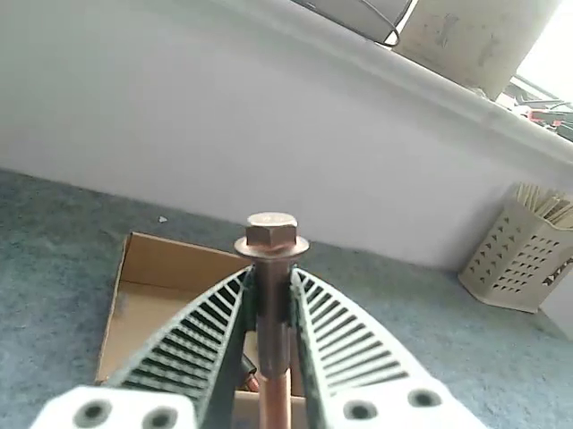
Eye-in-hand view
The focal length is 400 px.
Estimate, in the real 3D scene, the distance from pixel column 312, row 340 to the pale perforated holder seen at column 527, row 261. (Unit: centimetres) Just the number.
61.9
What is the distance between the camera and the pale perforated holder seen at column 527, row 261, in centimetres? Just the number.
60.0
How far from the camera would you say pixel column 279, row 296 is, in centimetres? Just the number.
11.9
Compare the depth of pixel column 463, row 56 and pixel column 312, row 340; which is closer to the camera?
pixel column 312, row 340
